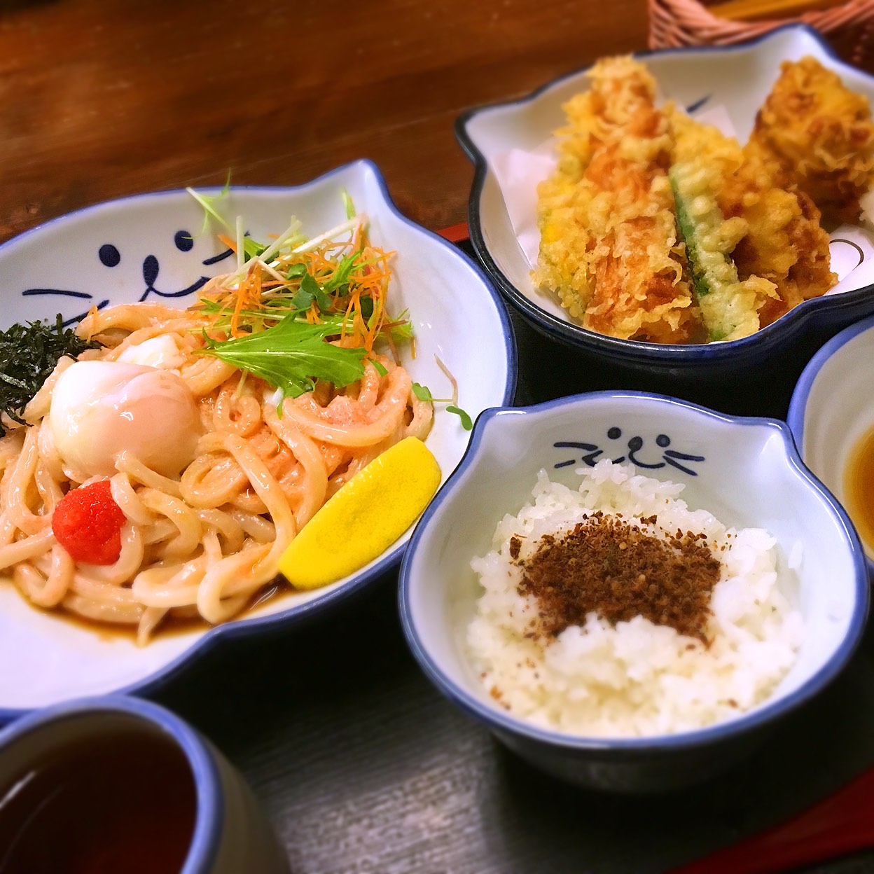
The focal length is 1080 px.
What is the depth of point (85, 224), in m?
0.360
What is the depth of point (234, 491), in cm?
31.8
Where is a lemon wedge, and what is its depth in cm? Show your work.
Location: (363, 515)
Opposite edges: (289, 582), (433, 454)
Span in the image = sqrt((433 - 289)**2 + (582 - 454)**2) = 193 px
True span ~ 5.2 cm
Distance from the camera = focal length * true span / span in the image = 1080 * 5.2 / 193 = 29.1 cm
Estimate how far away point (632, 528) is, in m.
0.279
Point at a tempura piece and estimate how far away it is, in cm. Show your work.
Location: (614, 215)
Opposite edges: (604, 60), (627, 338)
Span in the image = sqrt((627 - 604)**2 + (338 - 60)**2) = 279 px
True span ~ 9.2 cm
Distance from the camera = focal length * true span / span in the image = 1080 * 9.2 / 279 = 35.6 cm
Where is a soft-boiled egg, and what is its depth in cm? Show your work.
Location: (122, 417)
Opposite edges: (51, 408), (199, 427)
Span in the image = sqrt((199 - 51)**2 + (427 - 408)**2) = 149 px
True span ~ 4.4 cm
Distance from the camera = focal length * true span / span in the image = 1080 * 4.4 / 149 = 31.9 cm
